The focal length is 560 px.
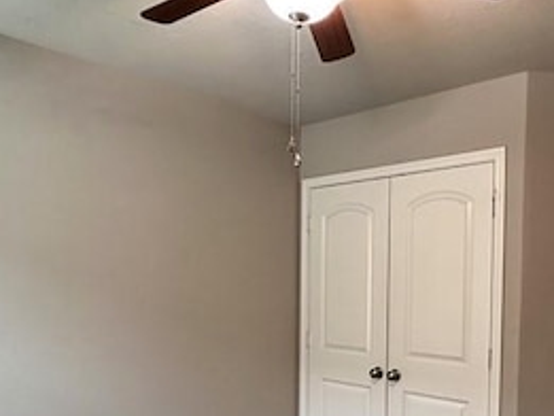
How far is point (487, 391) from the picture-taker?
8.49 feet

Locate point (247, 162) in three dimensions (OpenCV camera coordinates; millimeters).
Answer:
(-156, -230, 3324)

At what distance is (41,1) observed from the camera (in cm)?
219

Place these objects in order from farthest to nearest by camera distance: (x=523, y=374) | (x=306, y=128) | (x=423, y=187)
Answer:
(x=306, y=128), (x=423, y=187), (x=523, y=374)

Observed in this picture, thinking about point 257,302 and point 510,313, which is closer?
point 510,313

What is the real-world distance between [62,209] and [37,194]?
0.39 ft

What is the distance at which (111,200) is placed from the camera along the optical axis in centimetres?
272

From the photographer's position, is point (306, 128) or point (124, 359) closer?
point (124, 359)

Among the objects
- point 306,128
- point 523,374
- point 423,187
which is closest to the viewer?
point 523,374

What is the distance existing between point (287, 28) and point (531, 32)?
0.95 m

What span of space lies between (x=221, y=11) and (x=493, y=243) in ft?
5.21

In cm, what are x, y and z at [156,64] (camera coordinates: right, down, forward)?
(-54, -62, 275)

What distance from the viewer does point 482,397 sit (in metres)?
2.60

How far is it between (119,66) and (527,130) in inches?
75.2

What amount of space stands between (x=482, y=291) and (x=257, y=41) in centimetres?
155

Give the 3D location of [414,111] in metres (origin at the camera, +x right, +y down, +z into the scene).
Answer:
(0.75, -0.48, 3.09)

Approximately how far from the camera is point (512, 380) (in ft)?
8.22

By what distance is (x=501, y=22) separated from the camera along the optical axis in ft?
7.22

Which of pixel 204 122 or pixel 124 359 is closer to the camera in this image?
pixel 124 359

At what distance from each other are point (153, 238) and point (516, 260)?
1.76 m

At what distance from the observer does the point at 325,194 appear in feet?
11.3

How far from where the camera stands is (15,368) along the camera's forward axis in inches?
91.6

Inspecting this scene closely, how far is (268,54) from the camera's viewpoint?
257cm
